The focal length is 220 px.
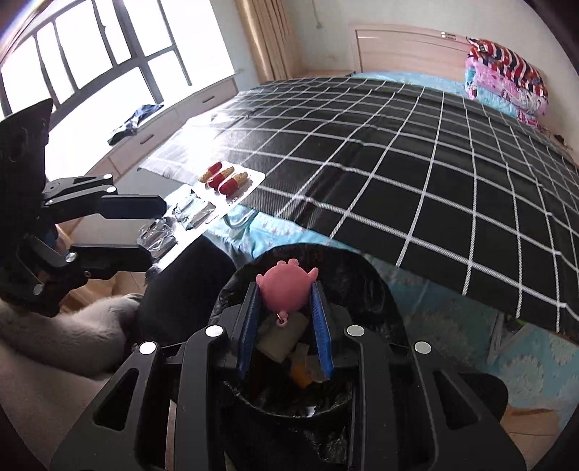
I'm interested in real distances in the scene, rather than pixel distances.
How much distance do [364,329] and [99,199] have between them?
17.9 centimetres

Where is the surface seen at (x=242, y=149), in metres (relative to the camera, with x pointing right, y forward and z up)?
(-0.060, 0.265, 0.112)

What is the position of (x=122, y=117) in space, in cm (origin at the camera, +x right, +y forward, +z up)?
(-149.4, 135.7, 106.6)

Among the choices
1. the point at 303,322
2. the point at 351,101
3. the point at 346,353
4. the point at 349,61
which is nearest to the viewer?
the point at 346,353

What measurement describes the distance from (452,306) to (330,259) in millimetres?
280

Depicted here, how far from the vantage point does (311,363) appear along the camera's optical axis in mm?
326

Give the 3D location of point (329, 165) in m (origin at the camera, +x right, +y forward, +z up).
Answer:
(0.038, 0.199, 0.067)

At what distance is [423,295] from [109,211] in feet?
1.53

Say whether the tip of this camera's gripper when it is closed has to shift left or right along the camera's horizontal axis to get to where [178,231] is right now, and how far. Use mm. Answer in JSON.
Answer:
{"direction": "left", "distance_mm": 64}

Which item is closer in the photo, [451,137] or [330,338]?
[330,338]

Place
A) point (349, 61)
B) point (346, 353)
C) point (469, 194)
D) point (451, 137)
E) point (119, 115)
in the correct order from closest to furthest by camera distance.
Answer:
point (346, 353) → point (469, 194) → point (451, 137) → point (119, 115) → point (349, 61)

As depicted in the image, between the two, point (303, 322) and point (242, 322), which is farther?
point (303, 322)

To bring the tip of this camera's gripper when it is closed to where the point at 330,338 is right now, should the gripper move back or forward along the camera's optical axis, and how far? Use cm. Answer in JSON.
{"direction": "back", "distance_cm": 5.5}

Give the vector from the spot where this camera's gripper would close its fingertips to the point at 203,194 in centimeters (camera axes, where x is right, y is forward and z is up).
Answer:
(-5.5, 0.2, 6.3)

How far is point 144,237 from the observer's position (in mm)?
121

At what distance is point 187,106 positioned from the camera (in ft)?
4.09

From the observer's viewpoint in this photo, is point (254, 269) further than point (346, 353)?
Yes

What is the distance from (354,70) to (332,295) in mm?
2190

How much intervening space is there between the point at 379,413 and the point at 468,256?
122mm

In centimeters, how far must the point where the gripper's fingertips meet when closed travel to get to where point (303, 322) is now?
27.6

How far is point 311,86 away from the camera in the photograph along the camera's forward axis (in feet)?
1.41

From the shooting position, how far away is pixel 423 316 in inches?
13.26

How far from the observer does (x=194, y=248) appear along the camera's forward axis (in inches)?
17.27

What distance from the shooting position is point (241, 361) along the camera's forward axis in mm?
68

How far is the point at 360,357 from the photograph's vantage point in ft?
0.21

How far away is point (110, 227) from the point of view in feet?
3.76

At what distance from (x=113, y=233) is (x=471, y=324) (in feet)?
5.87
